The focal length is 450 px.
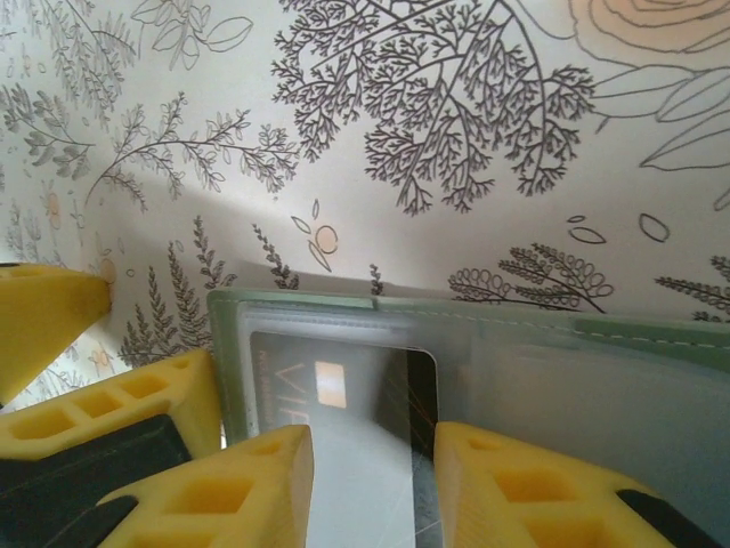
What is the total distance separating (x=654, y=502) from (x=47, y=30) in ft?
0.863

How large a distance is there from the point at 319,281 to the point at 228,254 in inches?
1.52

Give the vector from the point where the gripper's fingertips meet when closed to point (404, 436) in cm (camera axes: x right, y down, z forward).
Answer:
(0.8, 0.4, 1.4)

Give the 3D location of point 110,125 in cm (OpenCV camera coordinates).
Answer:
(-10.2, -5.8, 17.3)

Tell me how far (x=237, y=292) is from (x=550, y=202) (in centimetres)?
9.1

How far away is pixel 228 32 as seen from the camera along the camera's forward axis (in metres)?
0.127

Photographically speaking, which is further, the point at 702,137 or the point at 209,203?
the point at 209,203

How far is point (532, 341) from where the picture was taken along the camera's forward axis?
0.088m

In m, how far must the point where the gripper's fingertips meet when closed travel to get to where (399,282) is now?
0.036

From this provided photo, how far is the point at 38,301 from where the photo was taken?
0.557ft

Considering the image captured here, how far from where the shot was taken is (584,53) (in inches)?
3.00

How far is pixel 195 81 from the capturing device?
0.139 meters

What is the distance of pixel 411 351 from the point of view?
10.3cm

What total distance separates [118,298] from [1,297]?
39 mm

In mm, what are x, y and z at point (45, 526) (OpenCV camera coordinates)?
(-66, 52, 90)

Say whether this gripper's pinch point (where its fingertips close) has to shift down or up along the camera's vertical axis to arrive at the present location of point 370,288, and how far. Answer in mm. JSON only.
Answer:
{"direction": "up", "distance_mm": 32}

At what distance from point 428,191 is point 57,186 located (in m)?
0.198

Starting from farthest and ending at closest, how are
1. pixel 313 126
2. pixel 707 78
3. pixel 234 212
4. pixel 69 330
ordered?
pixel 69 330, pixel 234 212, pixel 313 126, pixel 707 78

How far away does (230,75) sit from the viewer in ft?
0.423

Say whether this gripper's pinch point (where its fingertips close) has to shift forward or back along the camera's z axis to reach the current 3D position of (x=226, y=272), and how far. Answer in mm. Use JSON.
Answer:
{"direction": "forward", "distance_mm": 49}

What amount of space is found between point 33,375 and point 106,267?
0.166 ft

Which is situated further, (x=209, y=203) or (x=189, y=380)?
(x=209, y=203)

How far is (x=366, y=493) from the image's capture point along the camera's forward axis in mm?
117

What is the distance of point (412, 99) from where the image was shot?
0.096 m

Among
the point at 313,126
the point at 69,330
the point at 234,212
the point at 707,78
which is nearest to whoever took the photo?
the point at 707,78

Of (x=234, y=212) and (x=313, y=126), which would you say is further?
(x=234, y=212)

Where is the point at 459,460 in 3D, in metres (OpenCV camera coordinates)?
(0.015, 0.031, 0.073)
